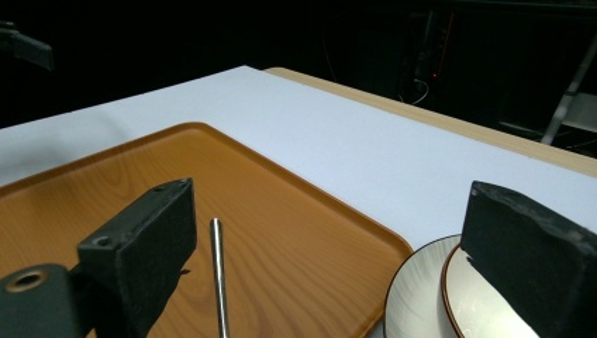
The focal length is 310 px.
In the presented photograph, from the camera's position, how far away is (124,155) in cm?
40.0

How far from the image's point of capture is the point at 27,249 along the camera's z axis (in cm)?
27.2

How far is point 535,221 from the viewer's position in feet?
0.22

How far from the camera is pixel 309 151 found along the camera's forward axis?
0.40 meters

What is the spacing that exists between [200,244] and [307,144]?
0.20 meters

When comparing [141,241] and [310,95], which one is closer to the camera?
[141,241]

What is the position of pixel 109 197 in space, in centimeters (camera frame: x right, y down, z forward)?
(-20.3, 3.0, 32.8)

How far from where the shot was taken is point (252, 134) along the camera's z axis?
437mm

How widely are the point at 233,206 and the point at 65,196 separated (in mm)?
192

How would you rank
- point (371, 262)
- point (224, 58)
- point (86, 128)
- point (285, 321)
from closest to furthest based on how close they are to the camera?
point (285, 321), point (371, 262), point (86, 128), point (224, 58)

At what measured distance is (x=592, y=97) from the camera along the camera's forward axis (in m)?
1.16

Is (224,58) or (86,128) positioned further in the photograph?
(224,58)

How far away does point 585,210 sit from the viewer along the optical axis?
286mm

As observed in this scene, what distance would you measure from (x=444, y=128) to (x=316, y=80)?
0.30 meters

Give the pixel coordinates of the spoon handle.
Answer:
[220,282]

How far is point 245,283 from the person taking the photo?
9.20 inches

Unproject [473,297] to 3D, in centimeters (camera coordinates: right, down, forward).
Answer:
(9.4, 6.8, 16.2)

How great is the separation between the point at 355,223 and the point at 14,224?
0.33 metres
